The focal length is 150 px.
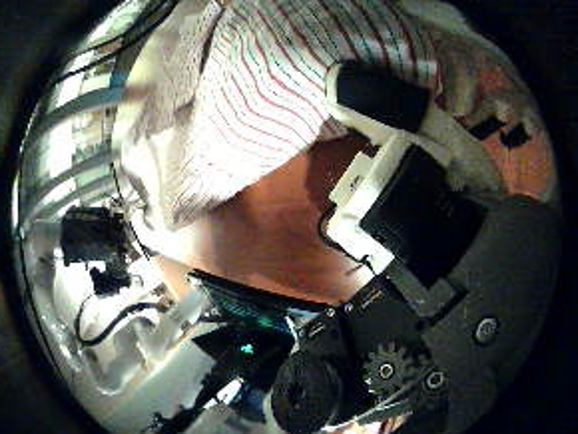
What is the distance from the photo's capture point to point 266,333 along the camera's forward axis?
40.9 centimetres

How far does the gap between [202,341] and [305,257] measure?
22.74 inches

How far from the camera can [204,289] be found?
460 millimetres

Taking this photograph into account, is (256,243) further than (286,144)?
Yes

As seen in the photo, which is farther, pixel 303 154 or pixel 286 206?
pixel 286 206

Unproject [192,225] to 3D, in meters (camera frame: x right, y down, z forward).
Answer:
(-0.158, 0.014, 0.220)

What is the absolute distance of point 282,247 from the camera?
0.501 feet

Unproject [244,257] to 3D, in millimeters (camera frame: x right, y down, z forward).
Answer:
(-59, 54, 189)

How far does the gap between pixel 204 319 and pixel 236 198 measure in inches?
23.37

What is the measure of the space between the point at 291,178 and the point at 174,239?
32.6 cm

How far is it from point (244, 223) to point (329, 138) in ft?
0.397

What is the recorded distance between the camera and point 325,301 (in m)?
0.158

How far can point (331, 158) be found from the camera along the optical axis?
10.0cm

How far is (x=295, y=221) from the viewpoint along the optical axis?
133mm

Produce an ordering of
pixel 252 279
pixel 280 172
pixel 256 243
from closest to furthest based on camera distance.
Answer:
pixel 280 172 → pixel 256 243 → pixel 252 279

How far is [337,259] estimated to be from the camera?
13.0cm

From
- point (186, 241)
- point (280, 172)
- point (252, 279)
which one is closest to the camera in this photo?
point (280, 172)

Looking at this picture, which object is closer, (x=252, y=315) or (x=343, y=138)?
(x=343, y=138)

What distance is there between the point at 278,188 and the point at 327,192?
0.042 meters

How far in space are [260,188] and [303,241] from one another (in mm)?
64

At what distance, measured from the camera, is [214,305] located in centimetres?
48.2

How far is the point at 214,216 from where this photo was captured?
18.3cm

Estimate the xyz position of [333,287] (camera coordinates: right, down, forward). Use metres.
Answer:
(0.047, 0.074, 0.145)
